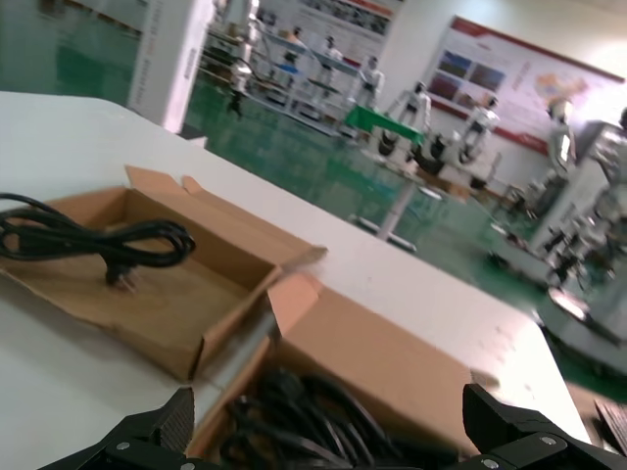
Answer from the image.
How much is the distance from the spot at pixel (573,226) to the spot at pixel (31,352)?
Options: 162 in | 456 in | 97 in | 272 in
97 in
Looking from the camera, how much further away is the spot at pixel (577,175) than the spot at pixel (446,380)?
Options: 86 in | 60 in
86 in
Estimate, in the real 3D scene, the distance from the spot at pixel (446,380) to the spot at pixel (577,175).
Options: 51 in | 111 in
111 in
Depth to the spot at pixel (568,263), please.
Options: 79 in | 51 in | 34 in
79 in
